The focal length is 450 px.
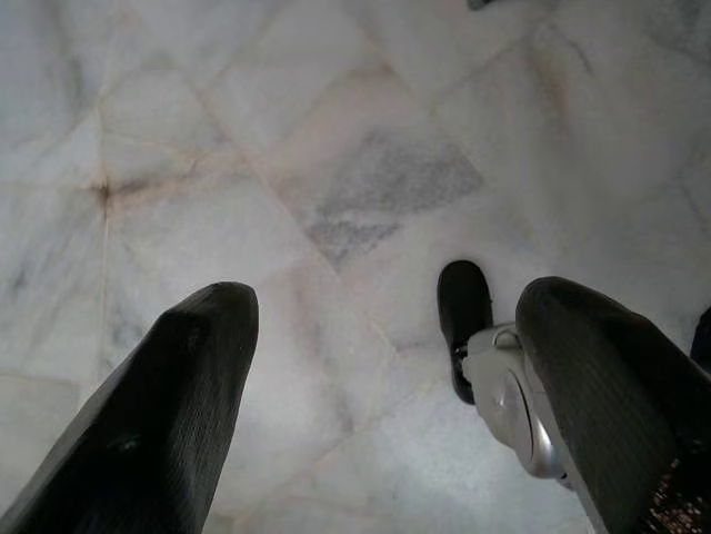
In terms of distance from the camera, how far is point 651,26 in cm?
62.9

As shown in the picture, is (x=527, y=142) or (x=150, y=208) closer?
(x=527, y=142)

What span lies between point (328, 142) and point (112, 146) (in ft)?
1.21

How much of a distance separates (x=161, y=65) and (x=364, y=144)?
366 mm

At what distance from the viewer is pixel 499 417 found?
35.1cm

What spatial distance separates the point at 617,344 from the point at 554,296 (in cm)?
2.2

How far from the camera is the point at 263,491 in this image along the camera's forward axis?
2.298 ft

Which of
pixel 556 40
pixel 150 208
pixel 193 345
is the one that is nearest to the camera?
pixel 193 345

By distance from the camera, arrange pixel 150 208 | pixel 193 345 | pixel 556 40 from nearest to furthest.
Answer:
pixel 193 345 → pixel 556 40 → pixel 150 208

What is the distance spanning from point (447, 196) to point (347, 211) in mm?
151

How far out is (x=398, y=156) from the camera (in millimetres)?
673

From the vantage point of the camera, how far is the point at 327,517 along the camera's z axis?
2.250 feet

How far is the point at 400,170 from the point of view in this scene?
0.67m

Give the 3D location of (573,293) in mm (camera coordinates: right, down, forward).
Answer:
(43, 5, 88)

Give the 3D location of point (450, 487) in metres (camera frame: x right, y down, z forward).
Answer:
(0.137, 0.326, 0.660)

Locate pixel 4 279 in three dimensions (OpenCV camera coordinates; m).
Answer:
(-0.616, 0.022, 0.779)

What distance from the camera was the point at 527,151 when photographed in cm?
64.9

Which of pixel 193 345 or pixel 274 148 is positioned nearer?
pixel 193 345

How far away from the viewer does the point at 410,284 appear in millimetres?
669

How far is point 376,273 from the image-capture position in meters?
0.68

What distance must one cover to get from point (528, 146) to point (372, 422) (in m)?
0.47

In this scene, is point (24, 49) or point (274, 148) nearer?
point (274, 148)

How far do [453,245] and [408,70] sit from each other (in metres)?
0.27
